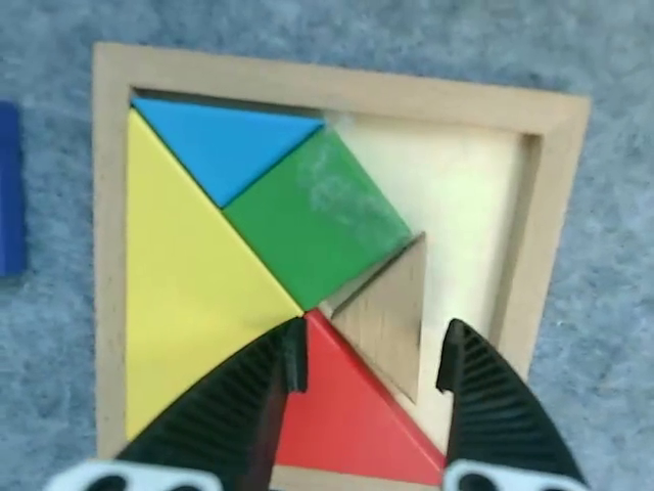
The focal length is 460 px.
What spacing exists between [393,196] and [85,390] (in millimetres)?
111

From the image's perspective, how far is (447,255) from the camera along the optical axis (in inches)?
4.91

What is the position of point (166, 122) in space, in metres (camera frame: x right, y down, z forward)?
(-0.042, -0.030, 0.114)

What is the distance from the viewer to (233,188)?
11.6 centimetres

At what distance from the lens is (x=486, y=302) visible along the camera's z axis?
0.416ft

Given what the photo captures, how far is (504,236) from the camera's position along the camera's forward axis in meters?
0.12

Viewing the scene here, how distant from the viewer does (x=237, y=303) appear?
0.404 feet

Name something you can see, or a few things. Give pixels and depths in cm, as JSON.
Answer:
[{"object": "square wooden tray", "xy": [559, 225], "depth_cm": 11.7}]

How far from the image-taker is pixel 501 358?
10.1cm

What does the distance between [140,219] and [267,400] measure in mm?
59

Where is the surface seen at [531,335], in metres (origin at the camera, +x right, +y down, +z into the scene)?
(0.052, 0.024, 0.124)

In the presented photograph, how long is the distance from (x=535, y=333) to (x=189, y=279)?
0.09 metres

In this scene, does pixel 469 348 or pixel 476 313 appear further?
pixel 476 313

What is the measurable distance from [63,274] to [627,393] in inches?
6.55

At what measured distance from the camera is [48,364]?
142 mm

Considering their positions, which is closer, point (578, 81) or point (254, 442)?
point (254, 442)

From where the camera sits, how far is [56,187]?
0.422 ft
